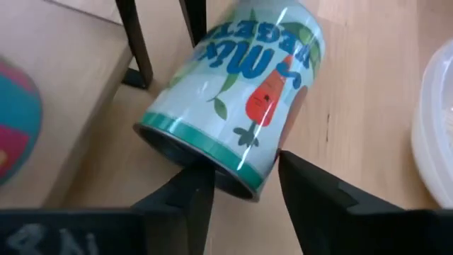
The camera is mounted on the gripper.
Query: Specify the displacement of the fingertips to the tall can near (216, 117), resolved along the gripper's left-right, up-down and forward-back axes.
a) 0.5 inches left / 1.2 inches down / 0.7 inches back
b) 0.5 inches left / 1.2 inches up / 0.7 inches back
Result: b
